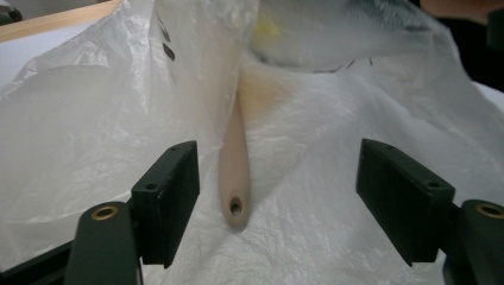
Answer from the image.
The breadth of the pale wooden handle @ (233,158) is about 2.1 centimeters.
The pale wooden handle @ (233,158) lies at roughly 19.4 centimeters from the camera.
